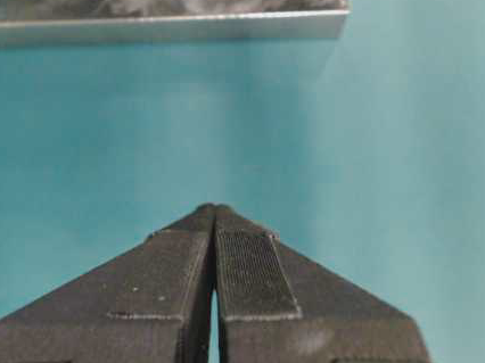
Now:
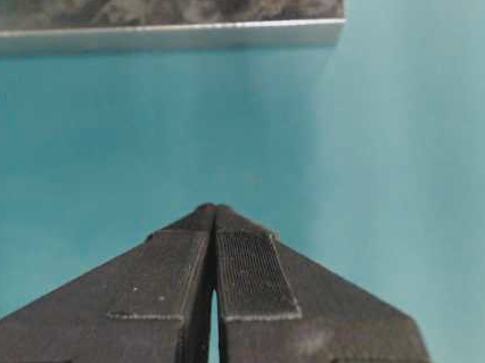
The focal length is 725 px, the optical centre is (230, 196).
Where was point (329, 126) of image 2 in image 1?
[332, 120]
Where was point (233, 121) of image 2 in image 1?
[236, 113]
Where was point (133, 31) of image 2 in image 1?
[135, 22]
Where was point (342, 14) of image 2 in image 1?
[345, 5]
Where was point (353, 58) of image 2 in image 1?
[357, 51]
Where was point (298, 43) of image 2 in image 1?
[302, 36]
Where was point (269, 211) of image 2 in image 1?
[271, 204]
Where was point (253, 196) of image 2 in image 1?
[255, 189]
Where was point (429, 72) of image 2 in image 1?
[434, 65]
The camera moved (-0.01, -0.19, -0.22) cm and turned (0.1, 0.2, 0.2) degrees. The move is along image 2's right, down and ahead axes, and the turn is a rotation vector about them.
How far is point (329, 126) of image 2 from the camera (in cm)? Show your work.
In image 1: (332, 120)
Lens distortion: small
With the camera's turn undone = (332, 120) rotated by (-0.1, -0.2, -0.2) degrees = (329, 121)
Parallax in y = 121 - 126 = -5 px, too small to triangulate
Depth by eye ~ 27.8 cm
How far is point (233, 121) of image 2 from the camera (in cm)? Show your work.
In image 1: (236, 113)
Lens distortion: small
With the camera's turn undone = (236, 113) rotated by (-0.1, -0.2, -0.2) degrees = (233, 114)
Parallax in y = 114 - 121 = -7 px, too small to triangulate
Depth by eye ~ 27.9 cm
